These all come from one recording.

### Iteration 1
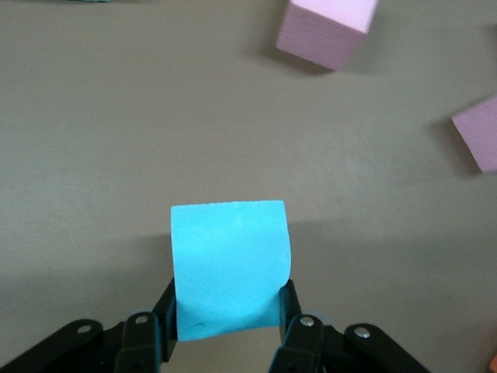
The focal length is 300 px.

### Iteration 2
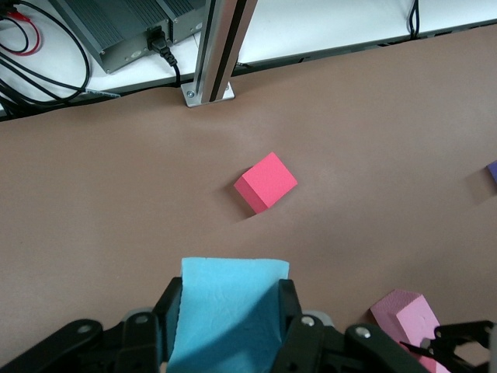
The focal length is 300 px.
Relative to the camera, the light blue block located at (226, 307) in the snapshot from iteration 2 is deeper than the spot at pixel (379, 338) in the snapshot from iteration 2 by 4 cm.
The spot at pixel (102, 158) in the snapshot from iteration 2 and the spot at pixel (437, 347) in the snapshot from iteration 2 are 50 cm apart.
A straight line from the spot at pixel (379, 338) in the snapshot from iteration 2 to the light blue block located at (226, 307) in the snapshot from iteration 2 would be 7 cm long.
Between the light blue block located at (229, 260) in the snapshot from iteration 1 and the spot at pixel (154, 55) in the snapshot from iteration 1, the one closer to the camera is the light blue block located at (229, 260) in the snapshot from iteration 1.
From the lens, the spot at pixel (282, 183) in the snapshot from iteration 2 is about 43 cm away.
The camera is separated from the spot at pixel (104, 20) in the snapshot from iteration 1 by 26 cm.
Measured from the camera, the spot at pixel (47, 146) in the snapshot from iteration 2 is 42 cm away.
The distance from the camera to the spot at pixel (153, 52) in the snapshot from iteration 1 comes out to 26 cm.
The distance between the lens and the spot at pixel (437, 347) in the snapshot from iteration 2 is 35 cm.
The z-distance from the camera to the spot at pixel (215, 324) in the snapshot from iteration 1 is 13 cm.
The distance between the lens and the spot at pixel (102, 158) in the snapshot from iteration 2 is 43 cm.
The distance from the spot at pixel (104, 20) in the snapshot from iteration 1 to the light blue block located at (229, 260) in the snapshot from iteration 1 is 25 cm.
